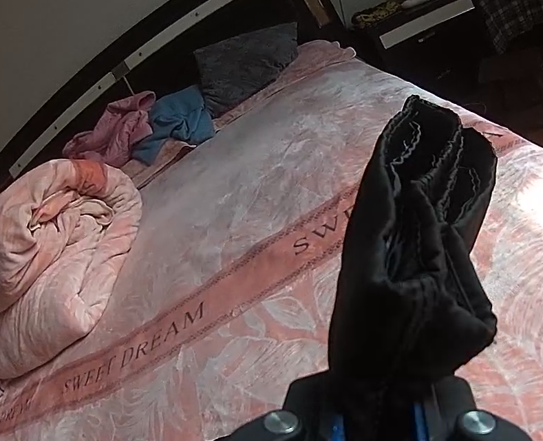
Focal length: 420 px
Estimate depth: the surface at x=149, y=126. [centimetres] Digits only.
161.3
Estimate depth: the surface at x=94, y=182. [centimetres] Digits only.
110.4
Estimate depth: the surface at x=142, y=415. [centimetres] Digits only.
55.3
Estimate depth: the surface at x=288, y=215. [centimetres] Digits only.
72.8
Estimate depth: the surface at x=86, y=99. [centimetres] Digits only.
187.3
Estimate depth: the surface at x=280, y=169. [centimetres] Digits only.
90.5
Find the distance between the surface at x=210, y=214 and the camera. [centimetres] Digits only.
94.4
